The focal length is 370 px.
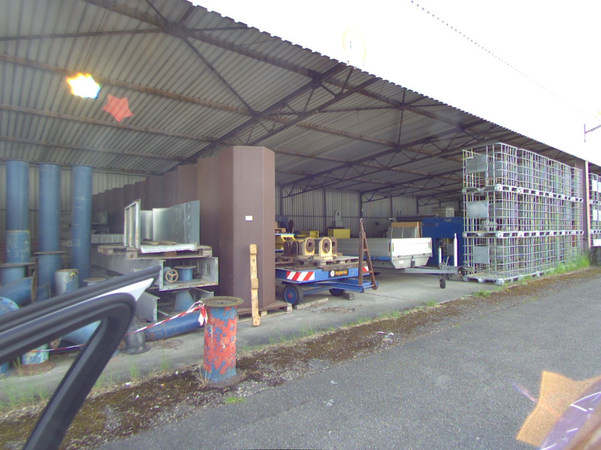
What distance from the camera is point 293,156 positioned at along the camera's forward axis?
56.8 feet

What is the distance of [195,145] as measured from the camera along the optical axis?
14.6 m

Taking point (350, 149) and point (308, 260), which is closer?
point (308, 260)

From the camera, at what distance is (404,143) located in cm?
1633

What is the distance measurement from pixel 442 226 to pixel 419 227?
211 cm

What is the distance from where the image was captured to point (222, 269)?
6156 millimetres

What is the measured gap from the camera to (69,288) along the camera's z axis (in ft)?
18.2

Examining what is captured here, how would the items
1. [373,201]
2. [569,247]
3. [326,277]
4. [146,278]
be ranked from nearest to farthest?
[146,278], [326,277], [569,247], [373,201]

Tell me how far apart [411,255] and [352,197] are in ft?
59.4

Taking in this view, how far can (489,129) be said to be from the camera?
44.9 ft

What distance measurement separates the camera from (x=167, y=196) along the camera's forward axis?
8.27 meters

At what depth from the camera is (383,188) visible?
93.1 feet

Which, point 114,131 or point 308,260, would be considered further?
point 114,131

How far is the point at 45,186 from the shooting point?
613 centimetres

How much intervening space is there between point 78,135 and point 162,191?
19.5 feet

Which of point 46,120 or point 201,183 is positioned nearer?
point 201,183

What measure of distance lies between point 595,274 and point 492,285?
5.11 meters

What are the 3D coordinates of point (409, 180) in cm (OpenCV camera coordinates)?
(713, -284, 2487)

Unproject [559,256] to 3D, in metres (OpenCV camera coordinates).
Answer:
(9.23, 1.08, 13.81)

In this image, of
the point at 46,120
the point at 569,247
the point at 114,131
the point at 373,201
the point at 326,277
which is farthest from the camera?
the point at 373,201

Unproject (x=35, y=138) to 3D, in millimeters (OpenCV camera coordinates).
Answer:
(-9121, -2848, 12370)

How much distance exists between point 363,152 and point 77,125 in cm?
1194

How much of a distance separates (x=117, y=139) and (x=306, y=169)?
9912 millimetres
